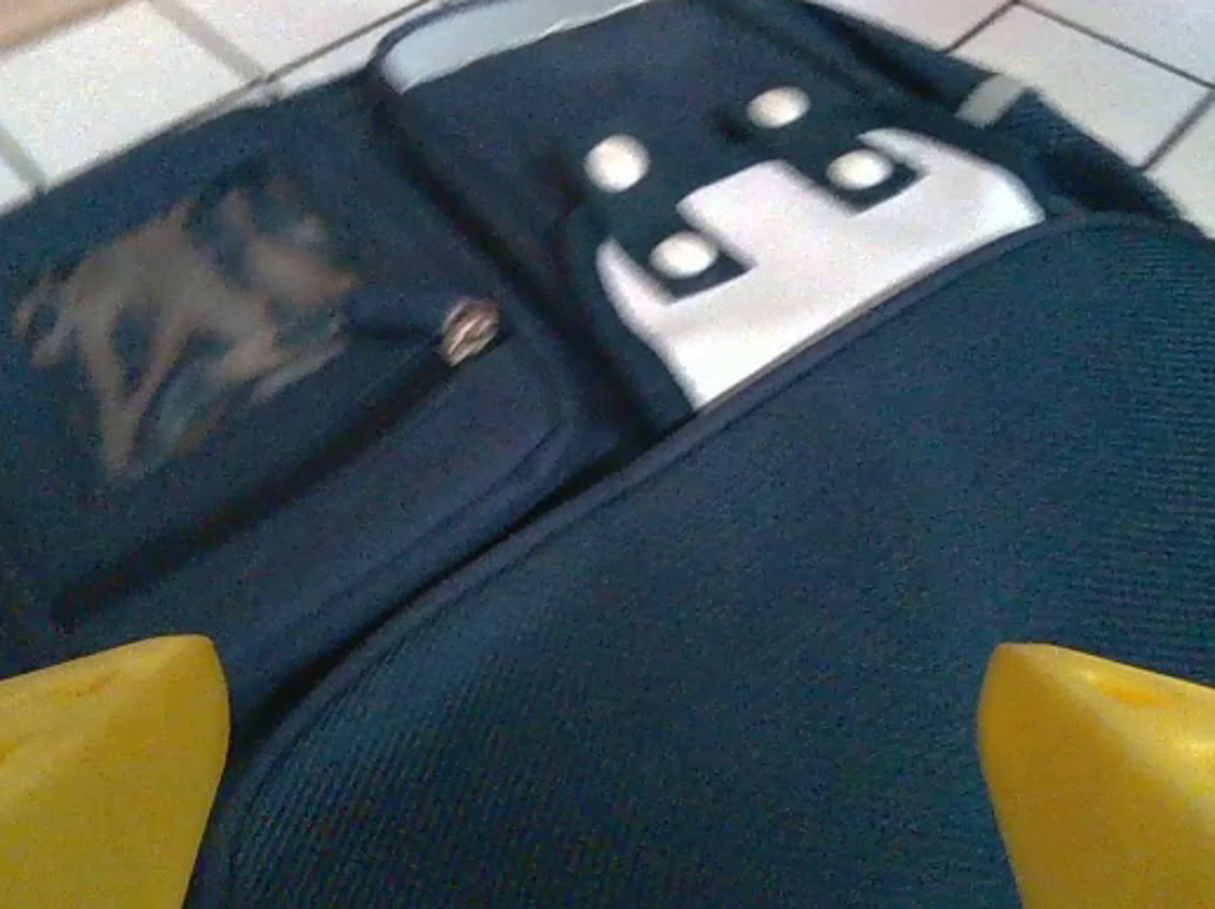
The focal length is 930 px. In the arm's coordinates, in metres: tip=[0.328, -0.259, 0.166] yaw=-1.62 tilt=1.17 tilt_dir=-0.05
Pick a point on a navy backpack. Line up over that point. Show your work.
Navy backpack: pixel (605, 398)
Going straight down, the gripper lands at: (595, 843)
Error right in the image ≈ 0.002 m
Error up in the image ≈ 0.089 m
Image right, in the arm's axes = (cos(yaw), sin(yaw)) = (cos(-1.62), sin(-1.62)) = (-0.049, -0.999)
Image up, in the arm's axes = (-sin(yaw), cos(yaw)) = (0.999, -0.049)
Move = error right × image right + error up × image up = 0.002 × (-0.049, -0.999) + 0.089 × (0.999, -0.049) = (0.089, -0.006) m
New position = tip + move = (0.328, -0.259) + (0.089, -0.006) = (0.417, -0.265) m
Length of the move = √(0.089² + (-0.006)²) = 0.089 m
Lined up before the move (within 0.02 m)? 0.089 ≥ 0.02, so no
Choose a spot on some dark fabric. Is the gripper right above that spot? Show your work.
Dark fabric: pixel (699, 691)
Going straight down, the gripper lands at: (595, 843)
Error right in the image ≈ 0.018 m
Error up in the image ≈ 0.024 m
Image right, in the arm's axes = (cos(yaw), sin(yaw)) = (cos(-1.62), sin(-1.62)) = (-0.049, -0.999)
Image up, in the arm's axes = (-sin(yaw), cos(yaw)) = (0.999, -0.049)
Move = error right × image right + error up × image up = 0.018 × (-0.049, -0.999) + 0.024 × (0.999, -0.049) = (0.023, -0.019) m
New position = tip + move = (0.328, -0.259) + (0.023, -0.019) = (0.351, -0.278) m
Length of the move = √(0.023² + (-0.019)²) = 0.030 m
Lined up (within 0.02 m)? 0.030 ≥ 0.02, so no
